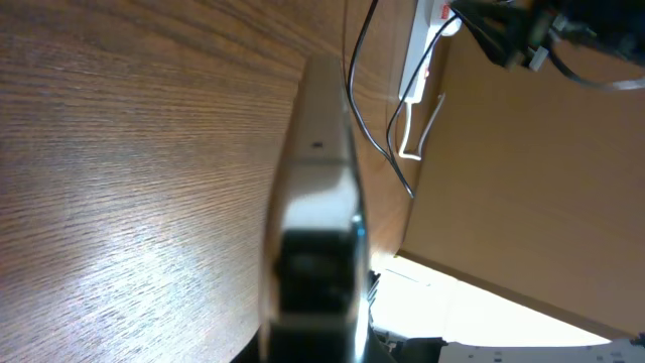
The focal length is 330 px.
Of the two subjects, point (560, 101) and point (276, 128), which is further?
point (560, 101)

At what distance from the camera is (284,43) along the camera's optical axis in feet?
0.706

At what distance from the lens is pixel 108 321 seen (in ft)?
0.486

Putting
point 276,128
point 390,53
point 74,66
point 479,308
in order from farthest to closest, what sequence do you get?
point 479,308 > point 390,53 > point 276,128 > point 74,66

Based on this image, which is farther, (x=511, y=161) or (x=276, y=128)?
(x=511, y=161)

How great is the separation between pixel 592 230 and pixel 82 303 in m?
0.926

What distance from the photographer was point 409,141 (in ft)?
2.120

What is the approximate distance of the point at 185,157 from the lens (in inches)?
6.54

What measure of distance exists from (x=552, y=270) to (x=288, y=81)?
0.849 metres

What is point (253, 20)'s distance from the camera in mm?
185

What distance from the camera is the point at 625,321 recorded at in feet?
2.377

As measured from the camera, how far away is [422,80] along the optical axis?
50.3cm

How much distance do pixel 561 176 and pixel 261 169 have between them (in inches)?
30.89

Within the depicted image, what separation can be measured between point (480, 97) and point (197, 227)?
2.670ft

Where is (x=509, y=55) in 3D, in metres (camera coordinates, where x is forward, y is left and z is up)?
(0.299, -0.171, 0.116)

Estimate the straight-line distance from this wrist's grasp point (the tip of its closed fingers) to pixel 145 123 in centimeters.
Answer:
10.7

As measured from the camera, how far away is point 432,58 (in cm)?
67.6

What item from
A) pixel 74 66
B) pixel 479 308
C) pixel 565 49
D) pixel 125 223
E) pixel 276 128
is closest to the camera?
pixel 74 66

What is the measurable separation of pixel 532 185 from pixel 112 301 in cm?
86.8

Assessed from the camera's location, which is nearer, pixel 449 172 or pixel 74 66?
pixel 74 66

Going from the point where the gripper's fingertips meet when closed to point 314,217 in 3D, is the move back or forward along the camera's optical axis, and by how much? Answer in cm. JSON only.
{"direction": "back", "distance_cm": 4.3}

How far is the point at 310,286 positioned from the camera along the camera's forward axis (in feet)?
0.163

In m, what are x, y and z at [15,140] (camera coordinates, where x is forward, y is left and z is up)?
(0.104, 0.099, 0.013)

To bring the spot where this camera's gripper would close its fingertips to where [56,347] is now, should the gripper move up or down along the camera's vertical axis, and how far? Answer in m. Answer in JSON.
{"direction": "down", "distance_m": 0.033}

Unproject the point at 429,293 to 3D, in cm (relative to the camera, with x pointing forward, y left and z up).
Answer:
(104.1, -34.0, -35.6)

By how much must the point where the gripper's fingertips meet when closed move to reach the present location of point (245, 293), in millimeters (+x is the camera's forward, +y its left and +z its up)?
(151, 58, -50)

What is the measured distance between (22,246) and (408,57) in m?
0.483
